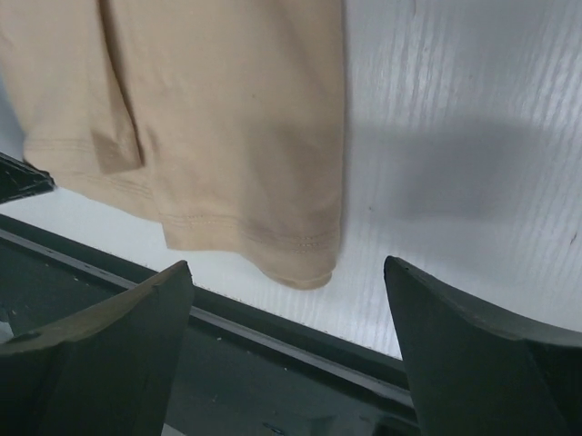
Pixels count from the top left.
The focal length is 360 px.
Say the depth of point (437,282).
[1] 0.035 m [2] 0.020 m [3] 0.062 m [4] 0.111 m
[4] 0.111 m
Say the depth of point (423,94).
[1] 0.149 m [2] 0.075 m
[1] 0.149 m
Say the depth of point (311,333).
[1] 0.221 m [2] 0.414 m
[1] 0.221 m
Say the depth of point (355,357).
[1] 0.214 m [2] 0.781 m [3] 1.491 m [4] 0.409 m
[1] 0.214 m
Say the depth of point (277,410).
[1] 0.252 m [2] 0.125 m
[1] 0.252 m
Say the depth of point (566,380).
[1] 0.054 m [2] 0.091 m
[1] 0.054 m
